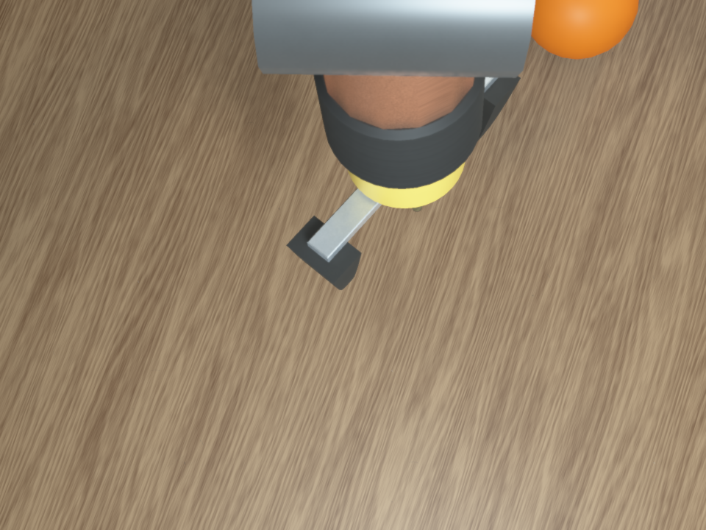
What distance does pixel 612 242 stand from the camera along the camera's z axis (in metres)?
0.75

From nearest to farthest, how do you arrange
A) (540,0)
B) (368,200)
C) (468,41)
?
(468,41), (368,200), (540,0)

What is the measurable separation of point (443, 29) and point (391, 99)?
0.06 meters

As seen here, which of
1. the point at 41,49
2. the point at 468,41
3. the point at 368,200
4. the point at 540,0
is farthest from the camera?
the point at 41,49

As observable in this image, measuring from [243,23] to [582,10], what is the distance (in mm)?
228

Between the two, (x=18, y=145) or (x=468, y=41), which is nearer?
(x=468, y=41)

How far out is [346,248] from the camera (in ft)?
1.76

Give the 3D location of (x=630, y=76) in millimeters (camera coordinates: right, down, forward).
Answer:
(187, -126, 770)

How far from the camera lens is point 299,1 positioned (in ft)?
1.20

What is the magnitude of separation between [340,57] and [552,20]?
0.37 m

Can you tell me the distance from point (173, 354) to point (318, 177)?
0.15 metres

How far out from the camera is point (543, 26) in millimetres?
725

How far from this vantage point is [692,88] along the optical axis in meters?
0.77

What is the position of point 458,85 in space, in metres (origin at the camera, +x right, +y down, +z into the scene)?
(0.041, -0.069, 0.439)

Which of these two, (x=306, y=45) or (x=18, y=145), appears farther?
(x=18, y=145)

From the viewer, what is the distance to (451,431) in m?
0.73

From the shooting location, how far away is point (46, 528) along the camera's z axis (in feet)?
2.36

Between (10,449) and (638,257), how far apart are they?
0.42 meters

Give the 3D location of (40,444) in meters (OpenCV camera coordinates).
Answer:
(-0.199, 0.114, 0.729)

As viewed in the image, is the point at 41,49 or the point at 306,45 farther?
the point at 41,49

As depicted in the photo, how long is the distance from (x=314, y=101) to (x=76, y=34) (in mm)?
169

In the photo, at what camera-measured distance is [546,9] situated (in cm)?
71.7

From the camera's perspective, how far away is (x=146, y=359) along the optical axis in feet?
2.42
